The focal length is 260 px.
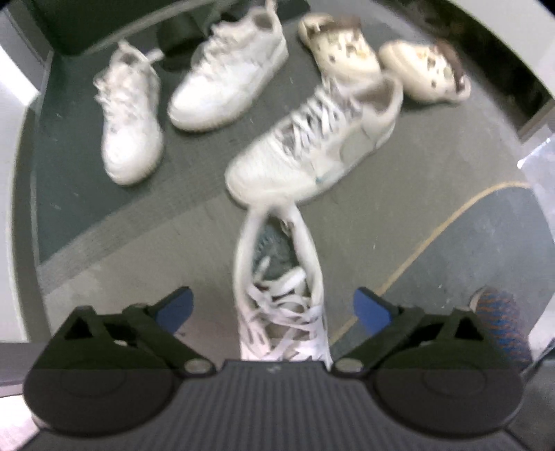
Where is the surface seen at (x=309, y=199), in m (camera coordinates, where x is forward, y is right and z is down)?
(0.355, 0.047, -0.044)

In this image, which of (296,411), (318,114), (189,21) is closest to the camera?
(296,411)

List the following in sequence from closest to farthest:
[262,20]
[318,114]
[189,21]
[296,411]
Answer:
1. [296,411]
2. [318,114]
3. [262,20]
4. [189,21]

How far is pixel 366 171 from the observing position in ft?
1.199

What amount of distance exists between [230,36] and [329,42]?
18.5 cm

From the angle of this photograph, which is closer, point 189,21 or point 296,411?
point 296,411

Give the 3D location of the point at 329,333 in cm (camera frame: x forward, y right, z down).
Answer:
(30.2, 6.7, 12.8)

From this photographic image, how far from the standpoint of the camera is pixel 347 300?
0.315 metres

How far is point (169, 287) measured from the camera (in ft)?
1.057

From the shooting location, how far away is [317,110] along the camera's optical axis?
28.5cm

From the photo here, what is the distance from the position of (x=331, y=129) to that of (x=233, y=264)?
0.210 metres

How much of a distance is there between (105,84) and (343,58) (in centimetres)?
41.0

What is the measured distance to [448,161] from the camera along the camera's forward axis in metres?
0.372

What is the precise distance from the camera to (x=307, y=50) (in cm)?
45.1

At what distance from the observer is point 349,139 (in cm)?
29.3

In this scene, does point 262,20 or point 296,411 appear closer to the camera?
point 296,411

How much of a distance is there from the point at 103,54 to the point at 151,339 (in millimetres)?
849

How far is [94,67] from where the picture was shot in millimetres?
479

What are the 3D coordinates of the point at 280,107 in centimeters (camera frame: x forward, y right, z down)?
(40.3, 0.8, -21.1)

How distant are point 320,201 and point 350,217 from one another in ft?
0.157

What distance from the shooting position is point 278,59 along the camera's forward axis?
1.334 feet

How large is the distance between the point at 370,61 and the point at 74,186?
1.926ft

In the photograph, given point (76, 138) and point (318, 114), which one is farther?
point (76, 138)
